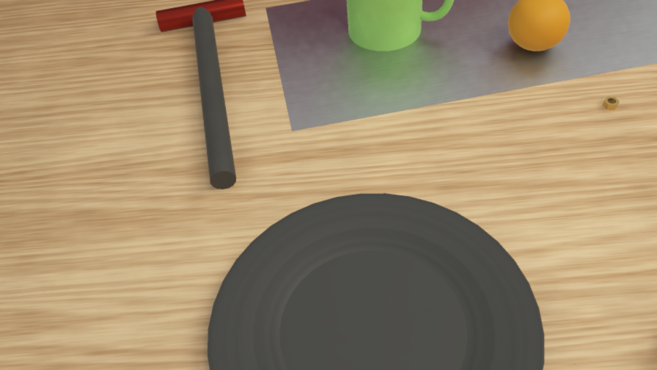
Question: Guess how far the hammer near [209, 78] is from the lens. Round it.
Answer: 64cm

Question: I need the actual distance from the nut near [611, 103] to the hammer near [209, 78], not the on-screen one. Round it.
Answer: 42cm

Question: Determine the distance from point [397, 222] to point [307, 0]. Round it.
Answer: 40cm

